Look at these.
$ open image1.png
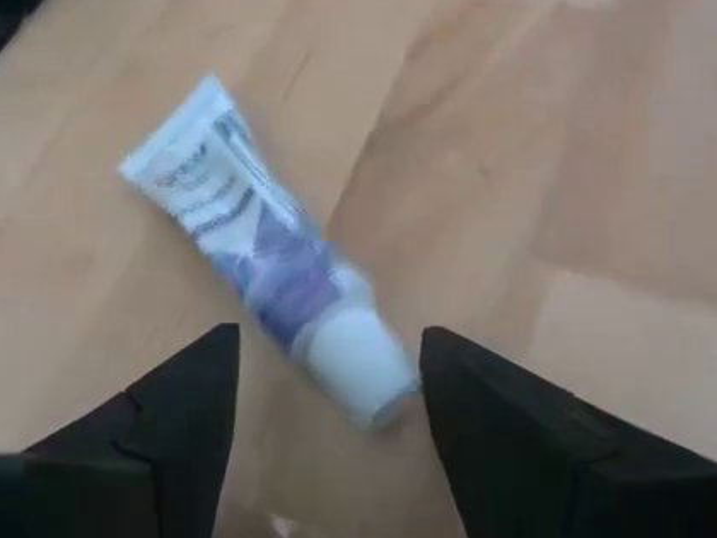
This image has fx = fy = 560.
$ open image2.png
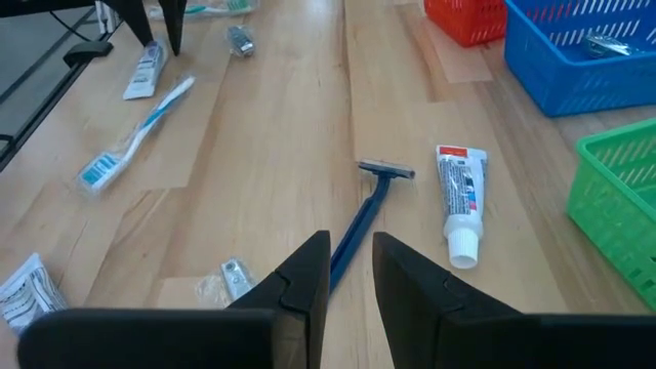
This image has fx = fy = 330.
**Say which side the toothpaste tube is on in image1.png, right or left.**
left

